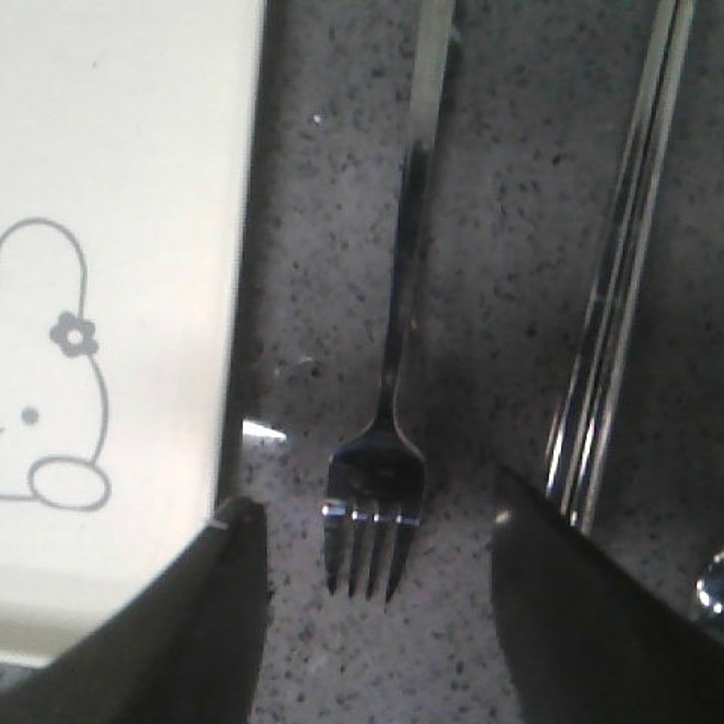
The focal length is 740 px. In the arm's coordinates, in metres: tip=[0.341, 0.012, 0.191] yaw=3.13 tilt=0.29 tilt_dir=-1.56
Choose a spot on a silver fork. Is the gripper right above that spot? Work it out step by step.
Silver fork: pixel (376, 475)
Spot straight below the gripper: (387, 451)
Offset right in the image: about -0.003 m
Offset up in the image: about -0.006 m
Image right, in the arm's axes = (cos(yaw), sin(yaw)) = (cos(3.13), sin(3.13)) = (-1.000, 0.012)
Image up, in the arm's axes = (-sin(yaw), cos(yaw)) = (-0.012, -1.000)
Move = offset right * image right + offset up * image up = -0.003 * (-1.000, 0.012) + (-0.006) * (-0.012, -1.000) = (0.003, 0.006) m
New position = tip + move = (0.341, 0.012) + (0.003, 0.006) = (0.344, 0.018) m
Distance to move = sqrt(0.003^2 + 0.006^2) = 0.007 m
Lined up (within 0.02 m)? 0.007 < 0.02, so yes
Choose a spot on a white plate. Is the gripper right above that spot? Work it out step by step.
White plate: pixel (70, 134)
Spot straight below the gripper: (387, 451)
Offset right in the image: about -0.075 m
Offset up in the image: about 0.080 m
Image right, in the arm's axes = (cos(yaw), sin(yaw)) = (cos(3.13), sin(3.13)) = (-1.000, 0.012)
Image up, in the arm's axes = (-sin(yaw), cos(yaw)) = (-0.012, -1.000)
Move = offset right * image right + offset up * image up = -0.075 * (-1.000, 0.012) + 0.080 * (-0.012, -1.000) = (0.074, -0.081) m
New position = tip + move = (0.341, 0.012) + (0.074, -0.081) = (0.415, -0.069) m
Distance to move = sqrt(0.074^2 + (-0.081)^2) = 0.110 m
Lined up (within 0.02 m)? 0.110 >= 0.02, so no
